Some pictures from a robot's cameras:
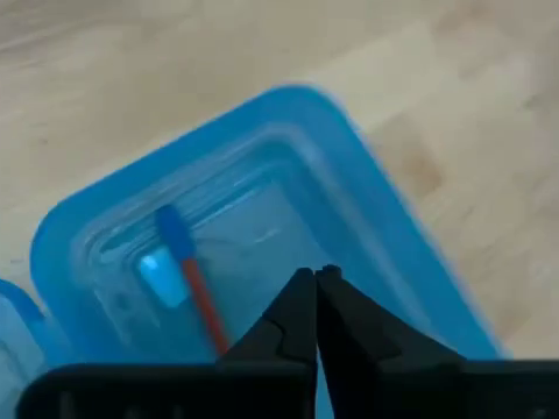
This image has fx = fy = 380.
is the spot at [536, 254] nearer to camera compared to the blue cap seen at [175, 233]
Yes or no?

No

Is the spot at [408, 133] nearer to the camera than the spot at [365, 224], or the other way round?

The spot at [365, 224]

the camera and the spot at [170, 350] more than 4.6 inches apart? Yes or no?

Yes

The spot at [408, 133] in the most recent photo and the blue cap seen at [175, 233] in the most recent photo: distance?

6 inches

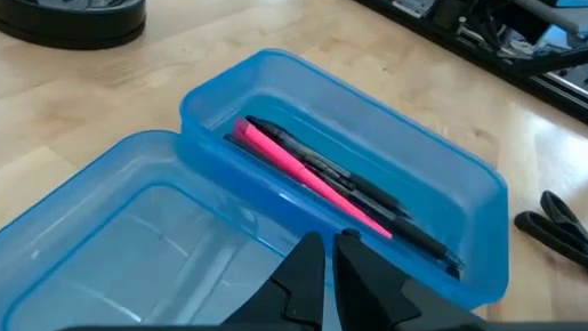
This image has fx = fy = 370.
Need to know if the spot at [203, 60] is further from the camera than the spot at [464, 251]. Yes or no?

Yes

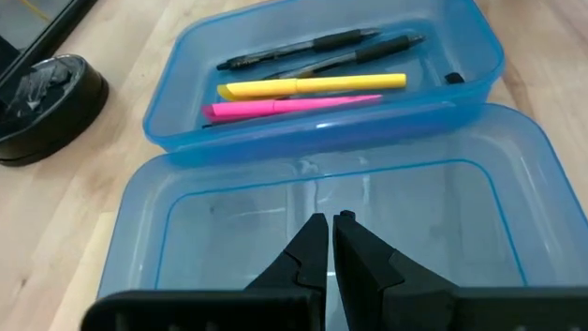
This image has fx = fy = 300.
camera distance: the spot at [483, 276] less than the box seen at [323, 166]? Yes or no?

Yes

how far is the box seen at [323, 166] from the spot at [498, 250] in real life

4 inches

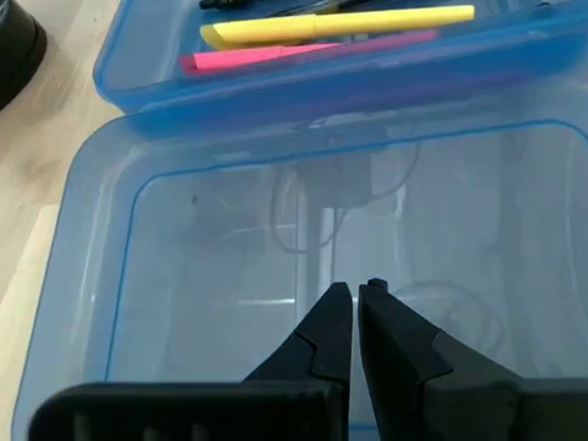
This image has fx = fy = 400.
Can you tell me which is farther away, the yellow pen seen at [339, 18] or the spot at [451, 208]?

The yellow pen seen at [339, 18]

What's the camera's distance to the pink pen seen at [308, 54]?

7 inches

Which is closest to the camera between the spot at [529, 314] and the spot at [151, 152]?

The spot at [529, 314]

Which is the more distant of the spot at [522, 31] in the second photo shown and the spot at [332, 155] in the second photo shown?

The spot at [522, 31] in the second photo shown

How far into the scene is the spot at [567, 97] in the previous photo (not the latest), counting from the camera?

7 inches

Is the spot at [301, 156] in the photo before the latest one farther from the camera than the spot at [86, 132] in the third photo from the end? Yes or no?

No

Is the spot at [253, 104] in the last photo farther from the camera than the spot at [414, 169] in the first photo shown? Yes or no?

No

